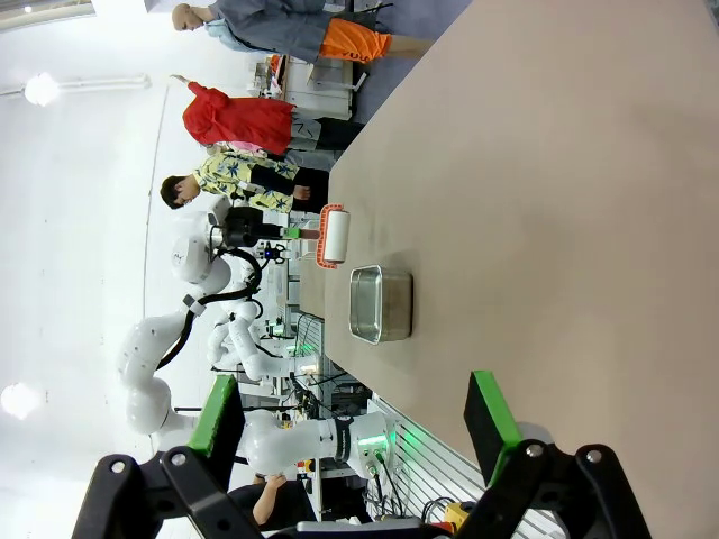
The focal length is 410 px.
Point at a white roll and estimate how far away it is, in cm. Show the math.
Position in the image: (338, 219)
Edge pixels: (334, 261), (339, 211)
Size in pixels = √((339 - 334)² + (261 - 211)²) = 50 px
Physical size ≈ 10.2 cm
Distance = focal length × physical size / size in pixels = 410 × 10.2 / 50 = 83.6 cm
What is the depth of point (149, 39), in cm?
383.5
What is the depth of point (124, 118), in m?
4.182
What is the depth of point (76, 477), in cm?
396.6
